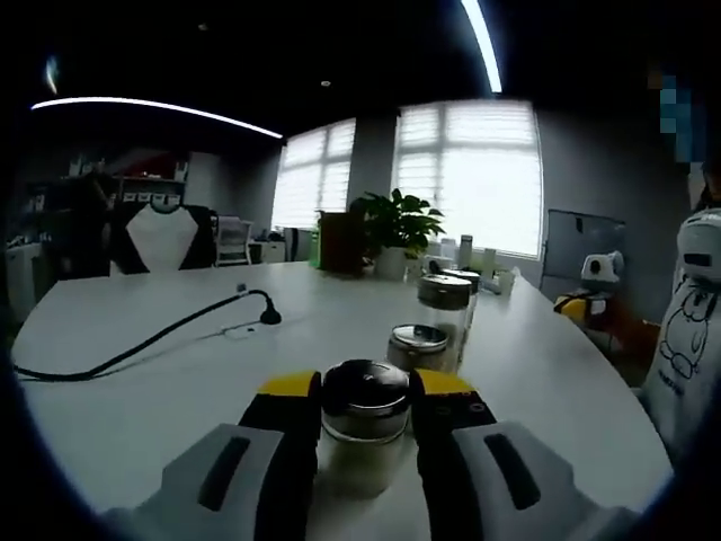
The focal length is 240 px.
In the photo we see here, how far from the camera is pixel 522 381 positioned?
0.767 feet

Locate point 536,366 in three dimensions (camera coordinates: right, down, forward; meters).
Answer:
(0.253, 0.149, 0.265)

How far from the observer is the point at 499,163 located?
6.795 feet

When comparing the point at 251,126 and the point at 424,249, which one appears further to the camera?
the point at 251,126

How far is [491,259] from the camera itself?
1078mm

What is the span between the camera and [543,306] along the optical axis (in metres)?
0.645

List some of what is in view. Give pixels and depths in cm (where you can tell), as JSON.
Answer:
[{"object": "small glass seasoning bottle", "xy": [363, 435]}, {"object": "white table", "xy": [170, 395]}, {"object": "short jar", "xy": [417, 346], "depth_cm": 15.4}, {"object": "black cable", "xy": [139, 347]}, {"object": "potted plant", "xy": [390, 232], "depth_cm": 93.5}]

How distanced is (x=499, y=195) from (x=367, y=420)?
2.580 m

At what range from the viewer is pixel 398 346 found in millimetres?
160

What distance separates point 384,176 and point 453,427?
9.777 feet

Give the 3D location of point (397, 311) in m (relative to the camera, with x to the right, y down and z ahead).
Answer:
(0.066, 0.099, 0.523)

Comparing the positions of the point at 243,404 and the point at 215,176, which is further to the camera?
the point at 215,176

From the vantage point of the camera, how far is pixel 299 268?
993 mm

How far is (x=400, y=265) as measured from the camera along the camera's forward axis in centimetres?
93.5

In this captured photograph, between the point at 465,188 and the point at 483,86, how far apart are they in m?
1.412

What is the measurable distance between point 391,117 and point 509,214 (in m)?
1.929

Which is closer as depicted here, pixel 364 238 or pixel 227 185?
pixel 364 238

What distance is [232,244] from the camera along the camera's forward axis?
2.486 m
